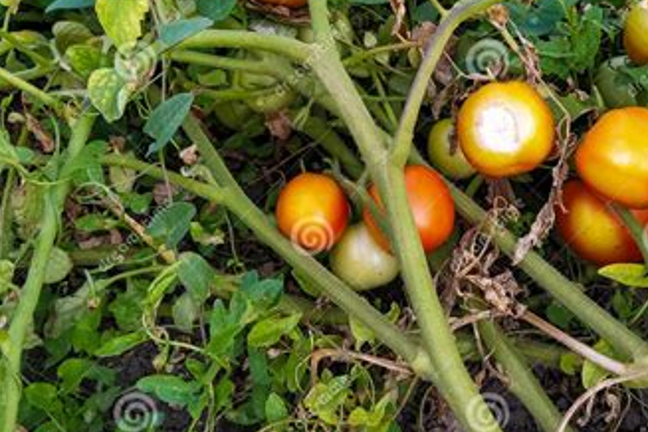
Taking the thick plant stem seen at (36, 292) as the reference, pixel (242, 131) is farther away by 17.4 centimetres.
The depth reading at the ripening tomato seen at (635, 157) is 98.2 centimetres.
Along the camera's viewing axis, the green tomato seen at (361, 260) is 105.6 centimetres out.
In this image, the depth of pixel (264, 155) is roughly 115.1 centimetres.
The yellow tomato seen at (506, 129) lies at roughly 98.8 centimetres from the camera.
